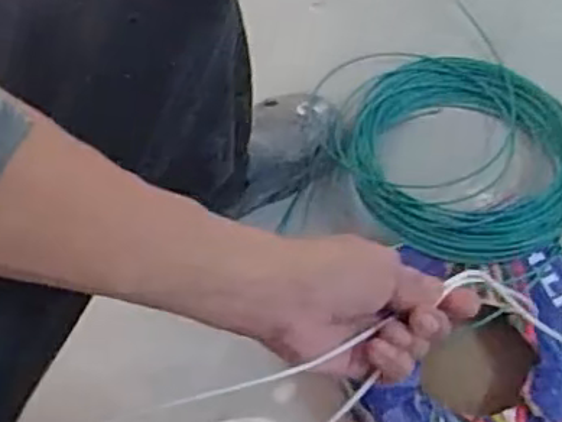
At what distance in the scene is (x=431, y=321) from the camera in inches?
18.91

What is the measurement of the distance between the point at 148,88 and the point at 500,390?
0.547m

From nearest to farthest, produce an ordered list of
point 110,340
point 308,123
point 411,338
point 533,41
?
1. point 411,338
2. point 110,340
3. point 308,123
4. point 533,41

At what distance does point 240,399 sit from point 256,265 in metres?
0.517

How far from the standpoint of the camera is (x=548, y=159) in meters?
0.933

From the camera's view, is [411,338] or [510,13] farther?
[510,13]

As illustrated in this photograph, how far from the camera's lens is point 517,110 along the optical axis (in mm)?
976

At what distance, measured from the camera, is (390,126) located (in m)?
0.979

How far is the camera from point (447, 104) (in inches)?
39.21

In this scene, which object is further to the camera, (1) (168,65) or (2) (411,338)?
(1) (168,65)

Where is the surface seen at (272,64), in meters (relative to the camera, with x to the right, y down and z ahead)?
(-0.011, -0.184, 1.007)

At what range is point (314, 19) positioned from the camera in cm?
105.3

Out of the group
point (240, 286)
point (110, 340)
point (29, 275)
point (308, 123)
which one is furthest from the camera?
point (308, 123)

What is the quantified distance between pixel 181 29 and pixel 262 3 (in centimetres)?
57.3

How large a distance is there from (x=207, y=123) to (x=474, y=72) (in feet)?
1.728

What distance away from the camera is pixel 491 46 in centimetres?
104.1

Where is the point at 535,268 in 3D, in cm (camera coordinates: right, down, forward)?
(27.4, 6.2, 86.9)

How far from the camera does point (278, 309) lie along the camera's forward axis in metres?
0.418

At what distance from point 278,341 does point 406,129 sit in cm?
58.5

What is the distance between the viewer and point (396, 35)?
1.037 m

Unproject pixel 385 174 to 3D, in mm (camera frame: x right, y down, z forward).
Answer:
(118, -42, 911)

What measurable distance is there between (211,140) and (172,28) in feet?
0.378

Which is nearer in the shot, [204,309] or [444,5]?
[204,309]
